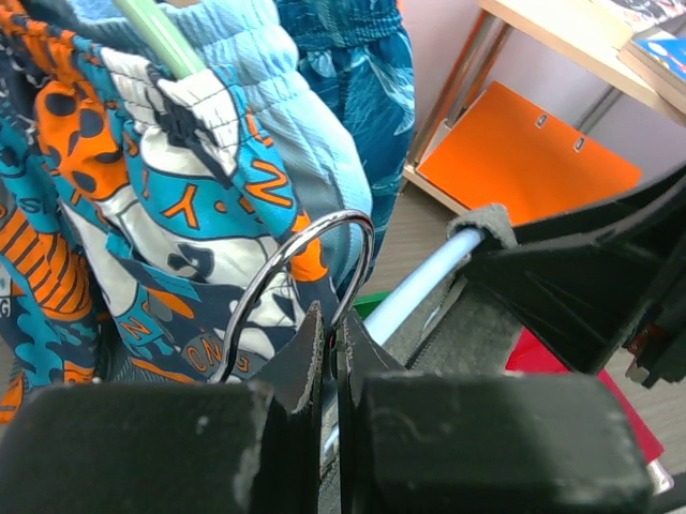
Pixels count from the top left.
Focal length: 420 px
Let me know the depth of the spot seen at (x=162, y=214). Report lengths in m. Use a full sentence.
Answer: The distance from the camera to the spot seen at (x=162, y=214) is 0.187 m.
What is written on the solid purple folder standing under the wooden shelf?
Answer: The flat, folder-like item under the wooden shelf is orange, not purple.
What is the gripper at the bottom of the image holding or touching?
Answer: The gripper's dark fingers appear to be closed on a curved metal hook.
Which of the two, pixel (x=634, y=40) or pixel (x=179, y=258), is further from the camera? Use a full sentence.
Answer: Seen from the camera, of pixel (x=634, y=40) and pixel (x=179, y=258) the further one is pixel (x=634, y=40).
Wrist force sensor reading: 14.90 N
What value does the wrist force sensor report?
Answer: 14.90 N
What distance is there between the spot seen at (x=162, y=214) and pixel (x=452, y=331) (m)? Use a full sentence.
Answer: The distance from the spot seen at (x=162, y=214) to pixel (x=452, y=331) is 0.159 m.
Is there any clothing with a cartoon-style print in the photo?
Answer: Yes, there is.
